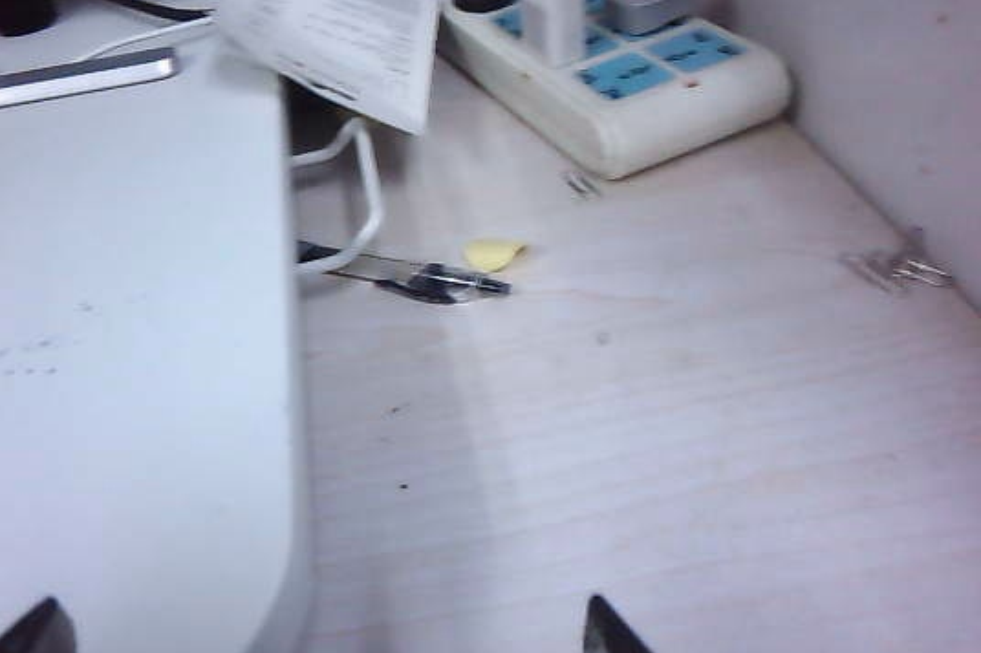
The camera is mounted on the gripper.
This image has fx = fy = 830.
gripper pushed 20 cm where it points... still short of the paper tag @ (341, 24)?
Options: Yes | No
Yes
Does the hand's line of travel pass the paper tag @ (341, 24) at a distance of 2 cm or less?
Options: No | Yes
No
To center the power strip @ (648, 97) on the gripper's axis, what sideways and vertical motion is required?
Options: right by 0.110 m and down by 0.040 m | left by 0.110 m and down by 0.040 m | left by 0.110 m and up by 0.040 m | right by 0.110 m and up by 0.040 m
right by 0.110 m and down by 0.040 m
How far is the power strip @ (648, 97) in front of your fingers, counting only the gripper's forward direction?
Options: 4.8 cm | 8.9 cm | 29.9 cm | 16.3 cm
29.9 cm
